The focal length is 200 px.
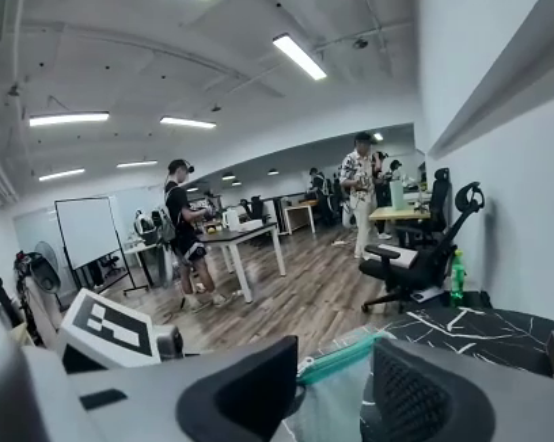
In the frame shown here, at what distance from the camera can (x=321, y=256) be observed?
311.6cm

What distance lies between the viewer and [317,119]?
402.4 centimetres

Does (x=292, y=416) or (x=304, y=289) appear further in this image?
(x=304, y=289)

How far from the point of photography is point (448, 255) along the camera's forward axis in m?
0.956

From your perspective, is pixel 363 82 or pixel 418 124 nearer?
pixel 418 124

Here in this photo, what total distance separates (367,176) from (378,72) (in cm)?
249.2

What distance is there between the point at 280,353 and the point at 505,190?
126.5cm

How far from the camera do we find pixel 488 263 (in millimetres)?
850

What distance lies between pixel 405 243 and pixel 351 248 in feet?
4.053

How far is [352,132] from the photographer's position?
3.684 m

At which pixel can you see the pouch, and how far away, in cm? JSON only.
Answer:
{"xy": [323, 422], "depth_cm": 24.1}

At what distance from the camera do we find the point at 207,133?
5573mm

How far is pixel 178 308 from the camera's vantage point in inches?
99.29

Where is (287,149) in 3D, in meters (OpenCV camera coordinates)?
(0.188, -1.615, 4.624)

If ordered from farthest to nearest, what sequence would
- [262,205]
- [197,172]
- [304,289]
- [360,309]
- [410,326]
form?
[197,172]
[262,205]
[304,289]
[360,309]
[410,326]

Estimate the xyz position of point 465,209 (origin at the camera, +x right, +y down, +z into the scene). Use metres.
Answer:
(0.967, -0.087, 0.783)

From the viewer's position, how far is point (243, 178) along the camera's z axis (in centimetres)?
592.5

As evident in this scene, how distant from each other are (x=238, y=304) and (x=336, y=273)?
1.216 m
